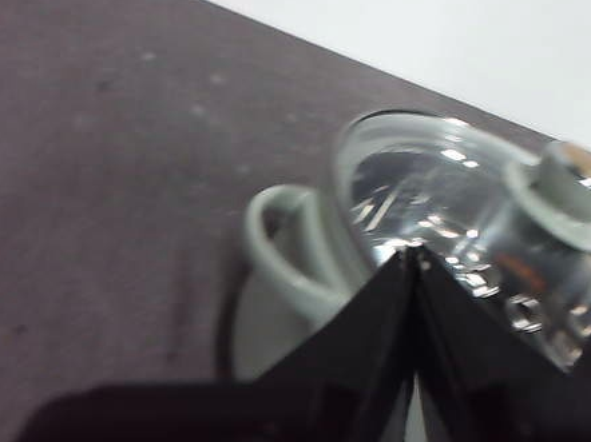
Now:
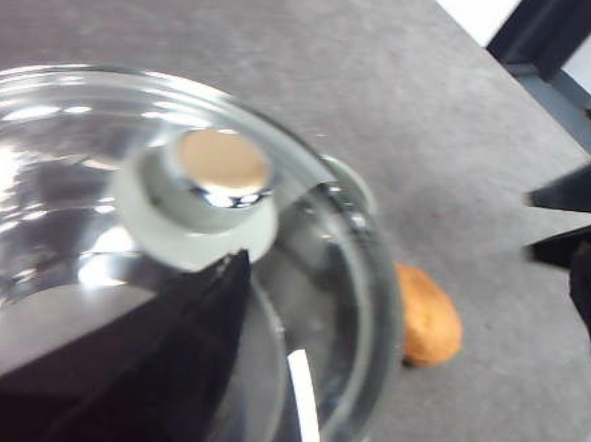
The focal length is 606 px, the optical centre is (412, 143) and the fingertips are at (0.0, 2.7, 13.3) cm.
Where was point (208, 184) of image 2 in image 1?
[582, 174]
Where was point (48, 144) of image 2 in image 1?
[448, 178]
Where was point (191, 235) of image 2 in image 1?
[563, 215]
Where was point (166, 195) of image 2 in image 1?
[546, 177]
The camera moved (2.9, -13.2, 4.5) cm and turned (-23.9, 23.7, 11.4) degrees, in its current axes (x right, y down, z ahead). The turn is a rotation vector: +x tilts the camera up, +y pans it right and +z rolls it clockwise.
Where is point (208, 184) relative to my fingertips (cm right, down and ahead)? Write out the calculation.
Match in image 1: (582, 174)
Lens distortion: small
With the camera's turn undone = (582, 174) rotated by (23.9, -23.7, -11.4) degrees = (303, -99)
Disparity in y = -99 − 184 = -283 px
Pixels from centre = -99 − 143 = -242 px
Depth = (focal length × move down − pixels from centre × move ahead) / disparity = (606 × (-13.2) − (-242) × 4.5) / (-283) = (-7999.2 − (-1089)) / (-283) = -6910.2 / (-283) = 24.4 cm
Right of the camera = (x − centre x) × depth / focal length = (208 − 412) × 24.4 / 606 = -8.2 cm
Down from the camera = (y − centre y) × depth / focal length = (184 − 143) × 24.4 / 606 = 1.7 cm
From the fingertips = (right, down, depth) − fingertips = (-8.2, 1.7, 24.4) − (0.0, 2.7, 13.3) = (-8.2, -1.0, 11.1) cm
Between the fingers? no
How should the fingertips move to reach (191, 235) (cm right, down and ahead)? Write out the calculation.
Match in image 1: (563, 215)
Lens distortion: small
With the camera's turn undone = (563, 215) rotated by (23.9, -23.7, -11.4) degrees = (292, -52)
Disparity in y = -52 − 235 = -287 px
Pixels from centre = -52 − 143 = -195 px
Depth = (focal length × move down − pixels from centre × move ahead) / disparity = (606 × (-13.2) − (-195) × 4.5) / (-287) = (-7999.2 − (-877.5)) / (-287) = -7121.7 / (-287) = 24.8 cm
Right of the camera = (x − centre x) × depth / focal length = (191 − 412) × 24.8 / 606 = -9.0 cm
Down from the camera = (y − centre y) × depth / focal length = (235 − 143) × 24.8 / 606 = 3.8 cm
From the fingertips = (right, down, depth) − fingertips = (-9.0, 3.8, 24.8) − (0.0, 2.7, 13.3) = (-9.0, 1.1, 11.5) cm
Between the fingers? no
